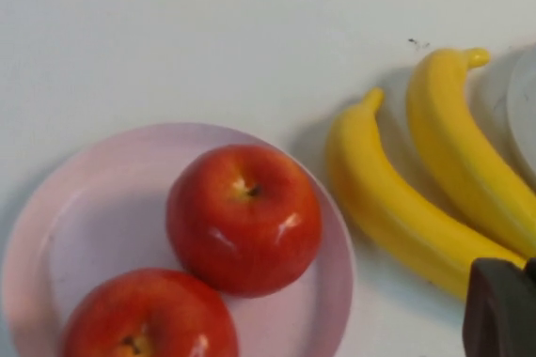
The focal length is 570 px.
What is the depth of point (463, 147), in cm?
34.6
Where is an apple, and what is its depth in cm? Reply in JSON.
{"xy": [151, 334], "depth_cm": 23.8}
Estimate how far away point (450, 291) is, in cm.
32.7
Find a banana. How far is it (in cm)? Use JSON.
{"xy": [498, 203], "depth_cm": 33.3}
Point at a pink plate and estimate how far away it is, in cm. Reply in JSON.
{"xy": [90, 226], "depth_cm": 33.1}
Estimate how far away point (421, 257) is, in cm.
32.1
